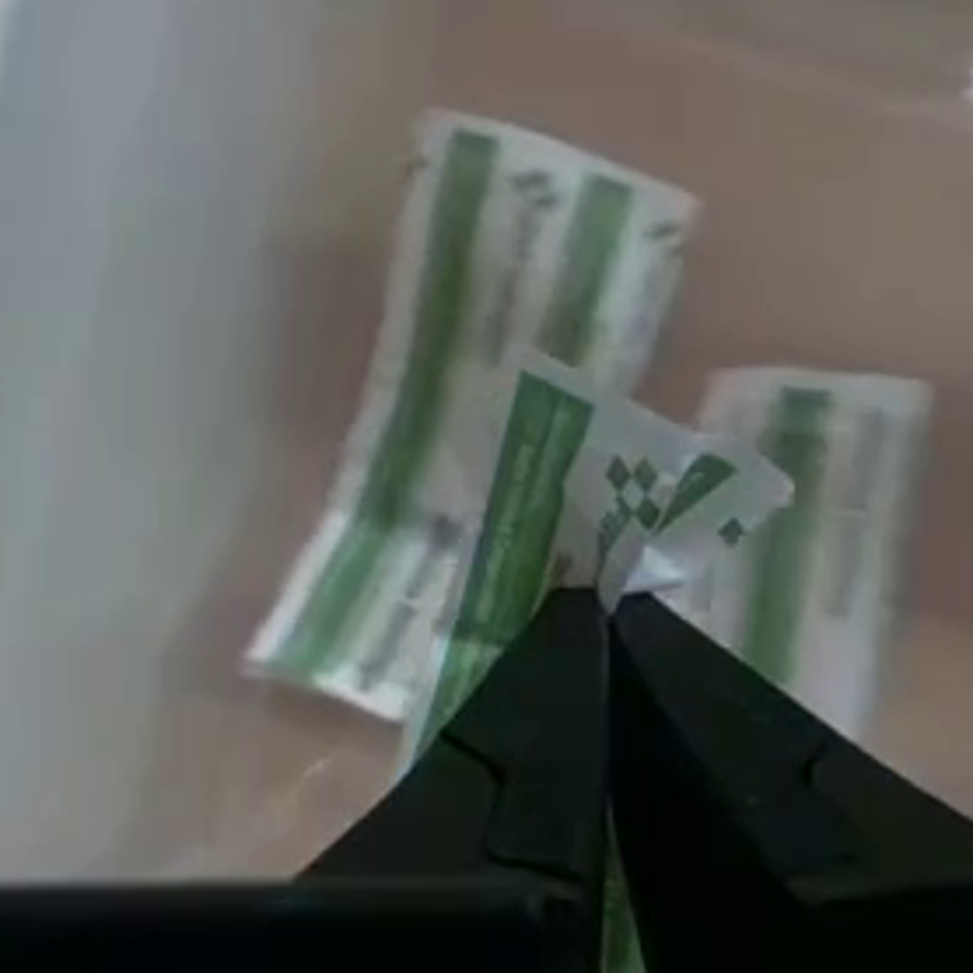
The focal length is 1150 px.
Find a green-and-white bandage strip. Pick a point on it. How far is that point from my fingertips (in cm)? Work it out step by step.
Where the fingertips would meet: pixel (621, 637), depth ≈ 10.9 cm
Green-and-white bandage strip: pixel (537, 250), depth ≈ 16.2 cm
Forward = object depth - fingertip depth = 16.2 - 10.9 = 5.3 cm
Right of the fingertips ≈ -0.7 cm
Down from the fingertips ≈ -4.6 cm
Straight-line distance = √(forward² + right² + down²) = √(5.3² + (-0.7)² + (-4.6)²) = 7.1 cm
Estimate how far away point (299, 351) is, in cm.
17.1
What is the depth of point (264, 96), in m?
0.17
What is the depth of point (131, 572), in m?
0.17
